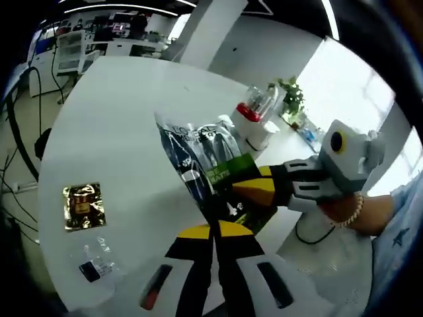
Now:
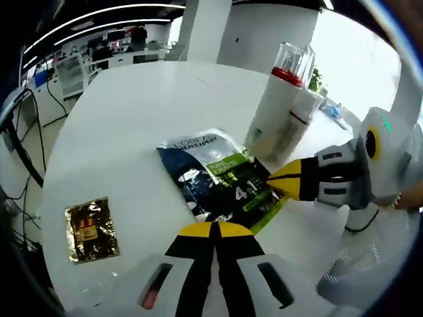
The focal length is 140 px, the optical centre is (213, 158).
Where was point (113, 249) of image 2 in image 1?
[101, 220]
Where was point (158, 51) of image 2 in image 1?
[156, 44]
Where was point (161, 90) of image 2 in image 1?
[150, 95]
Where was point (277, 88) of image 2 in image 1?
[238, 120]
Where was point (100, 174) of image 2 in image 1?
[95, 163]
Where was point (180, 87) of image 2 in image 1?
[167, 94]
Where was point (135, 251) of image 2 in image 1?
[117, 223]
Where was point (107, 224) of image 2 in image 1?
[98, 202]
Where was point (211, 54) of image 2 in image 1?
[204, 60]
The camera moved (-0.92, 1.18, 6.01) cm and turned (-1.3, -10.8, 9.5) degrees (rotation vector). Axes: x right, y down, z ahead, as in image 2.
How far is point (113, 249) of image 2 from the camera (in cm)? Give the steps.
Match in image 1: (101, 220)
Lens distortion: too large to triangulate
Depth by eye ~ 8.0 cm
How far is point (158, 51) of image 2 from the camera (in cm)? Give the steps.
Match in image 1: (156, 44)
Lens distortion: too large to triangulate
Depth by eye ~ 180.2 cm
